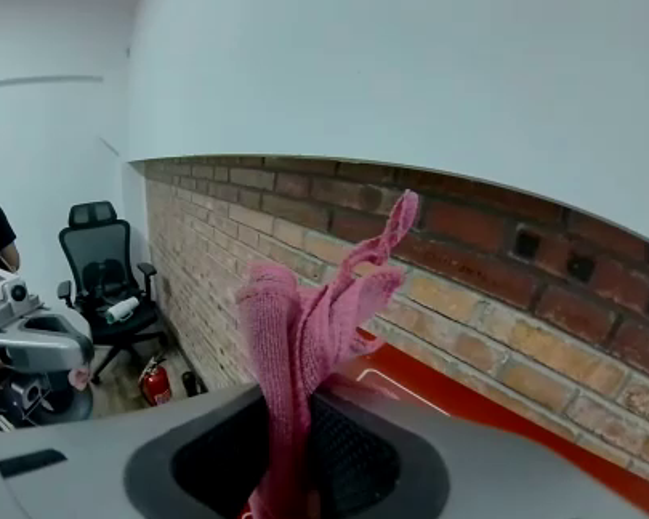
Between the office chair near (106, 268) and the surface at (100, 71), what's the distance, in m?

Approximately 1.493 meters

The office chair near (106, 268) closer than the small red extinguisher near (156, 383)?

No

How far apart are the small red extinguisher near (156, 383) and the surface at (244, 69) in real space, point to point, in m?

Approximately 1.286 meters

